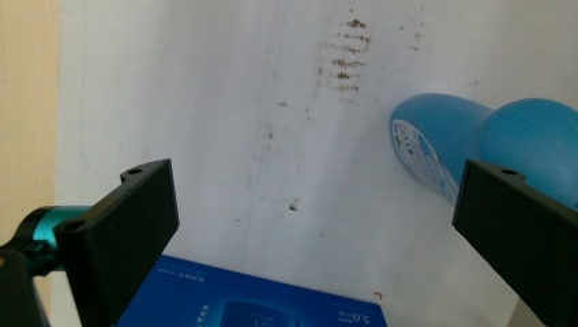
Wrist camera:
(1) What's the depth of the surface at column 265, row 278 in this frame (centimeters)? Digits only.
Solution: 31.7
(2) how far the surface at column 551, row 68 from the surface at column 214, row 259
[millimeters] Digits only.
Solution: 368
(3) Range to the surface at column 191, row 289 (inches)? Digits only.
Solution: 10.9
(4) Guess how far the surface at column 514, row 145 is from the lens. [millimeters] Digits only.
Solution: 125
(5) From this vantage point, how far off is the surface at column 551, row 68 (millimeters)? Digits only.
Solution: 261
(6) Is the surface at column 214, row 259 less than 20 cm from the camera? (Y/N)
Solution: N
